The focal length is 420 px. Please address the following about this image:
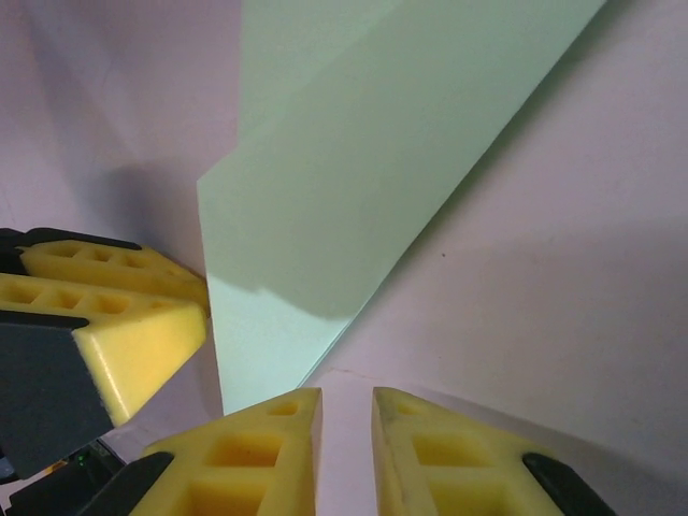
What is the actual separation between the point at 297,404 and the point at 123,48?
150 mm

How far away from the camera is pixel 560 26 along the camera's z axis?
0.066 metres

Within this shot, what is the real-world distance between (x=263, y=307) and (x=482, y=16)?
0.091m

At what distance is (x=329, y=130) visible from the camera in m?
0.102

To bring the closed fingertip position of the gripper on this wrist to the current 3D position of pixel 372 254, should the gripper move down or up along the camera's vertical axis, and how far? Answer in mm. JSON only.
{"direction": "up", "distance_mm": 35}

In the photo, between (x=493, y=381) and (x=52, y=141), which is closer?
(x=493, y=381)

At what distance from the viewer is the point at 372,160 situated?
96 mm

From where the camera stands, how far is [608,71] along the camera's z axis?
0.208ft

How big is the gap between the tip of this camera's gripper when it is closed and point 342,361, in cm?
2.8

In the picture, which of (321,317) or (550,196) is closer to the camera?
(550,196)

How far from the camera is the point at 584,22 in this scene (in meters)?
0.064

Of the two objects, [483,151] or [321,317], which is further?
[321,317]

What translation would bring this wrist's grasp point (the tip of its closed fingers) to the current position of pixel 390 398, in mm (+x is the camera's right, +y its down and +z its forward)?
(8, -6, -10)

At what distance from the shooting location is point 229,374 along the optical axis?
0.460ft

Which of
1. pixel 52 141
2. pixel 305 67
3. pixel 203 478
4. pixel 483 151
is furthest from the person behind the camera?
pixel 52 141

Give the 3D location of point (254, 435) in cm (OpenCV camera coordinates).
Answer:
(-1.5, 3.0, 7.1)

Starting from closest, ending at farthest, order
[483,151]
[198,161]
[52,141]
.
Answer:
[483,151], [198,161], [52,141]

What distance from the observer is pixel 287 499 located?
5.4cm

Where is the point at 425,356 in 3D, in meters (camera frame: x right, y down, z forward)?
(0.020, 0.024, 0.102)

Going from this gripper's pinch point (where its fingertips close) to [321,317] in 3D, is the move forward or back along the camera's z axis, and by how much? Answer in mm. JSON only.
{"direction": "forward", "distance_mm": 24}

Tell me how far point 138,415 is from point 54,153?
16.9cm

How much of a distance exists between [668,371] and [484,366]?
0.107 ft

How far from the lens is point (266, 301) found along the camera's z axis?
4.90 inches

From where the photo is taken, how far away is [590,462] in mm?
82

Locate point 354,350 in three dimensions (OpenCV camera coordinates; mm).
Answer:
(3, 26, 118)

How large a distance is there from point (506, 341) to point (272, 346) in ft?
0.231

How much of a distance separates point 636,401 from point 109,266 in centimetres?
15.6
